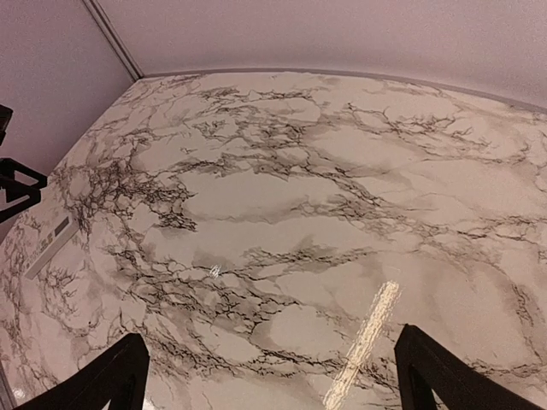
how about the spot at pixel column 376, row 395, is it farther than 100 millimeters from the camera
yes

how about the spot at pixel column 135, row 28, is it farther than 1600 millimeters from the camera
no

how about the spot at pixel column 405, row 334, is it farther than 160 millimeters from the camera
no

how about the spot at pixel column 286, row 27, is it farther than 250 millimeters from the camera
yes

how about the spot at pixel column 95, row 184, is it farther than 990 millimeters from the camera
no

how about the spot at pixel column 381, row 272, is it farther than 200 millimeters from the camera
yes

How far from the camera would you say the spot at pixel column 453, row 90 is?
338 millimeters.

